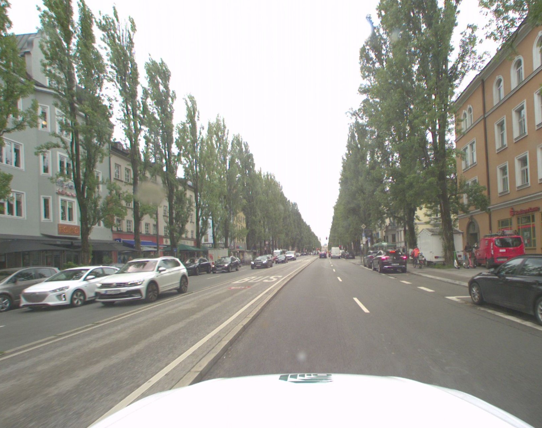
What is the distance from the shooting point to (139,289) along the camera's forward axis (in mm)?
11683

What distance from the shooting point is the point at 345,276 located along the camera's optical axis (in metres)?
18.9

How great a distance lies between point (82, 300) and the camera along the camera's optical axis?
12.4m

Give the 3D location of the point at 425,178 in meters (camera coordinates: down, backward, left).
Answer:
(-2.72, -24.47, -12.04)

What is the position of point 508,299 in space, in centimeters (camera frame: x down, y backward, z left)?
(193, -682, -550)

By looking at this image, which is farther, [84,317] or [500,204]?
[500,204]

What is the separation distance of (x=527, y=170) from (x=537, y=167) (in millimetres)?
1534

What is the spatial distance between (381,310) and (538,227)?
21.0 meters

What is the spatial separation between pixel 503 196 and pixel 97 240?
1509 inches

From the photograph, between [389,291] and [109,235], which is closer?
[389,291]

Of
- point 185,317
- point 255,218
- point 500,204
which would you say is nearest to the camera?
point 185,317

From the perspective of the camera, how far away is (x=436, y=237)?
77.7 feet

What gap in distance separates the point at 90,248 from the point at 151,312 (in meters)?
18.8

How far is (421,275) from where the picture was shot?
59.7 feet

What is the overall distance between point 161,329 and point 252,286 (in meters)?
7.76

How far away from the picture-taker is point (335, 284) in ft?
47.5

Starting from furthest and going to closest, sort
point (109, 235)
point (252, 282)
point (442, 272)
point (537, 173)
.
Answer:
point (109, 235), point (537, 173), point (442, 272), point (252, 282)

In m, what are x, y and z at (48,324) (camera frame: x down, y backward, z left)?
(2.81, -8.51, 5.60)

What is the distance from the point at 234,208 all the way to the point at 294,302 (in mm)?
50145

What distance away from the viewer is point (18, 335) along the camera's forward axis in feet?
24.7

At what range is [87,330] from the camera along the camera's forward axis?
6798mm

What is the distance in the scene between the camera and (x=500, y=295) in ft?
23.5

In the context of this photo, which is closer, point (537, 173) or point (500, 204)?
point (537, 173)
